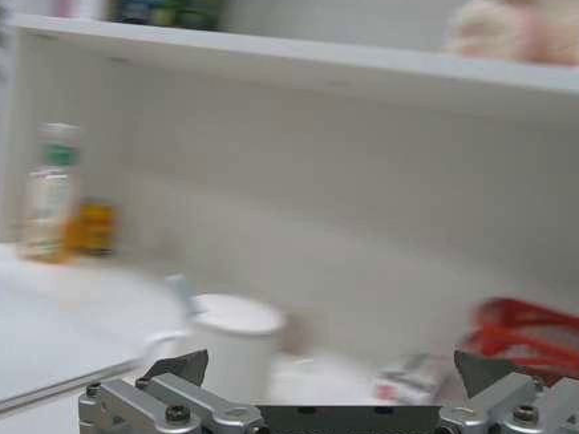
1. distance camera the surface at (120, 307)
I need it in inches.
About 26.6 in
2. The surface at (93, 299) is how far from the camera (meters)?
About 0.683 m
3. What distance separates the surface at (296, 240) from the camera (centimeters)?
About 80.9 cm
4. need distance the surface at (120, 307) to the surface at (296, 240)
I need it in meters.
About 0.279 m
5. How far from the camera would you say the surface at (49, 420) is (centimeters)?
About 39.6 cm
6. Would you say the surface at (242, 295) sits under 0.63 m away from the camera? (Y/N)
N
